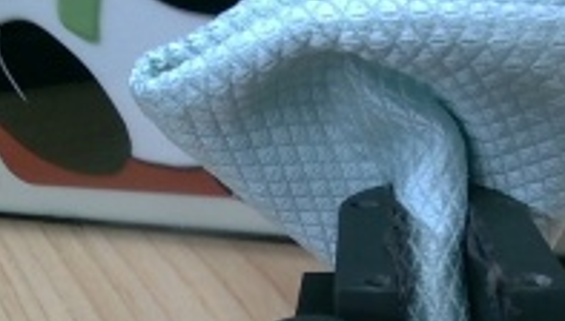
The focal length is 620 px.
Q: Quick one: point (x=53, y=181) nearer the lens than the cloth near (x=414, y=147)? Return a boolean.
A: false
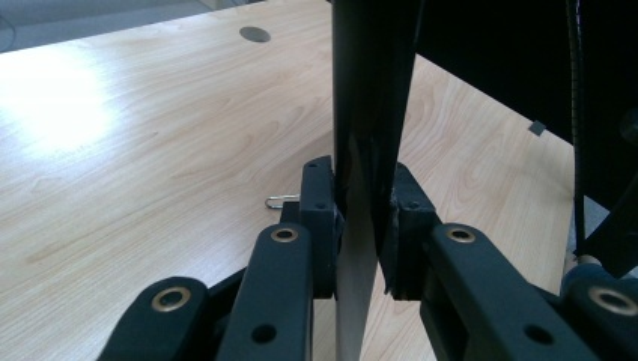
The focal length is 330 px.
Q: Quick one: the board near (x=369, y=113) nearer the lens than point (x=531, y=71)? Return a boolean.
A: true
